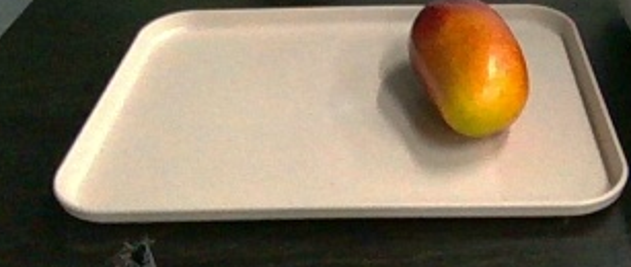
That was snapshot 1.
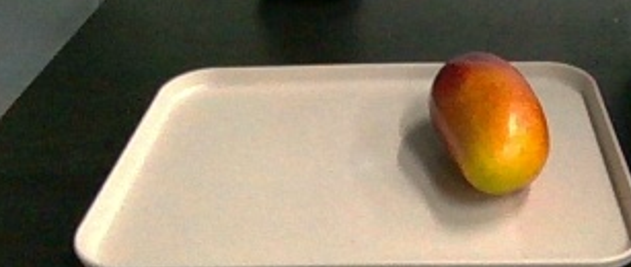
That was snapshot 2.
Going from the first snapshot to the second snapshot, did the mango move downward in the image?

yes

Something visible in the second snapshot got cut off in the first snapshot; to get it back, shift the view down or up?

up

